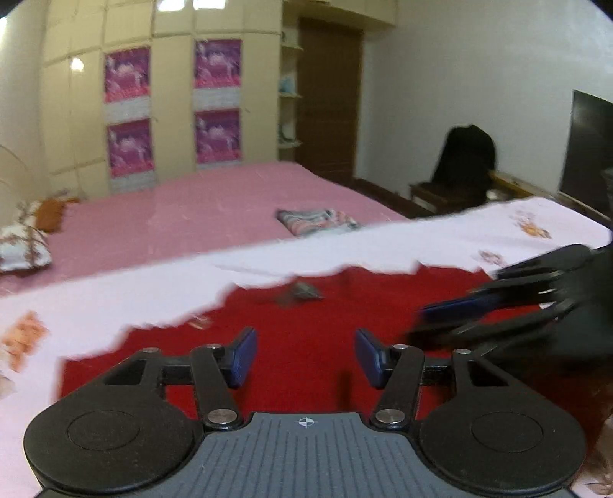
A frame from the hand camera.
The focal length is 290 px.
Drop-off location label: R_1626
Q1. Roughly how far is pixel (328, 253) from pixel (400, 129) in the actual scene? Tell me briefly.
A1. Roughly 2.9 m in a straight line.

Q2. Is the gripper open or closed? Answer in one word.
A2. Open

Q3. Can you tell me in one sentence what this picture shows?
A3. A black and blue gripper is held over a red cloth on a white patterned sheet, with a pink-covered bed, pale cupboards with pink and purple posters, and a dark chair in the room behind.

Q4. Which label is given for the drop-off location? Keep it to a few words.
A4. R_1626

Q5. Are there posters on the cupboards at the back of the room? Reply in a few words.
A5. Yes, there are.

